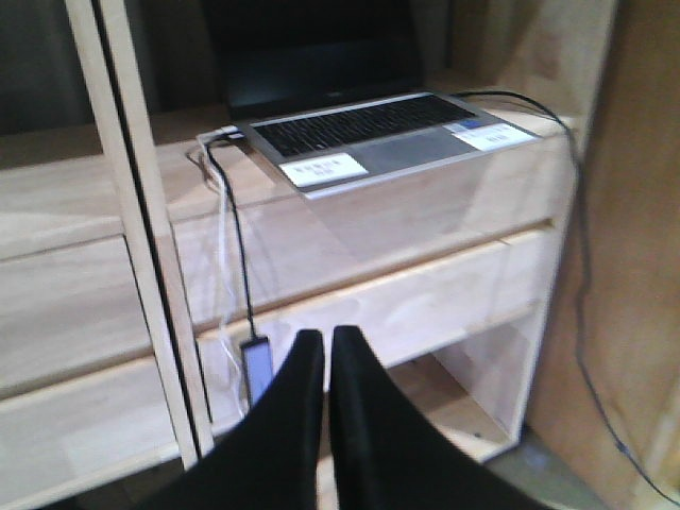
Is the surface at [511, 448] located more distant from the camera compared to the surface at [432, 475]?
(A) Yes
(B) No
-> (A) Yes
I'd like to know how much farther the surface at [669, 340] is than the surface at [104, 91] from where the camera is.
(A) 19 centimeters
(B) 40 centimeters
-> (B) 40 centimeters
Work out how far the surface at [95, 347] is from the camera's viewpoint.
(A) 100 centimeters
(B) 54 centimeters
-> (B) 54 centimeters
